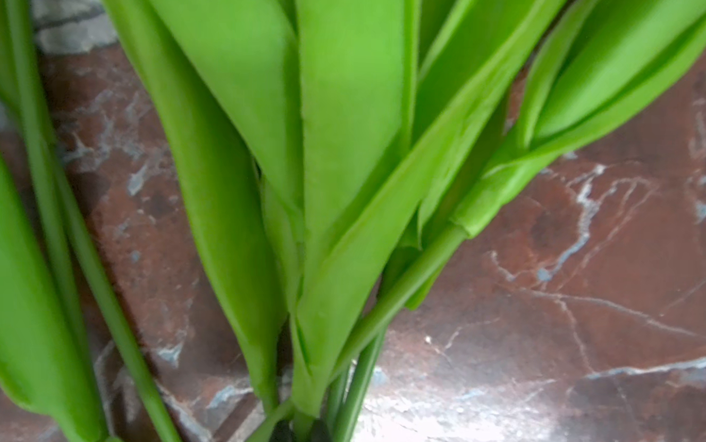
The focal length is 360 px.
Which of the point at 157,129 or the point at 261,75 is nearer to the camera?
the point at 261,75

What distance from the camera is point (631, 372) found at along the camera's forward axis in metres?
0.122

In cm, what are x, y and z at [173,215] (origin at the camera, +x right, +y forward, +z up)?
(-5.1, 9.5, 0.1)

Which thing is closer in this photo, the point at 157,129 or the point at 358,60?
the point at 358,60

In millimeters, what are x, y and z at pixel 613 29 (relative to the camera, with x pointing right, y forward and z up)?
(49, 78, 34)

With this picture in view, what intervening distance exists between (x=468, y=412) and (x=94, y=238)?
0.403 ft

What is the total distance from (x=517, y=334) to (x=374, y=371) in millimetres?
44

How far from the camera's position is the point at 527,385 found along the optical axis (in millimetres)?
117

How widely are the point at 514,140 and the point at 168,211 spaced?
8.7 cm

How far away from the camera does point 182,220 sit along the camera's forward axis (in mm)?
95

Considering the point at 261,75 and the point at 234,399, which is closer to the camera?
the point at 261,75

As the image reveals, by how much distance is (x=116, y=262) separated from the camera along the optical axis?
94mm

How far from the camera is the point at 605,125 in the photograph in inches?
3.15

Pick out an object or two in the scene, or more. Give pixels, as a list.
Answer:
- flowers (345,140)

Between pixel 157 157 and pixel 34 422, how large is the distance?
3.47 inches

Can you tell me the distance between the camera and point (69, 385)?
8.0cm

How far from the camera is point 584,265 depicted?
0.114 m

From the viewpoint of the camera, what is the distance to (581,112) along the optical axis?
79 millimetres
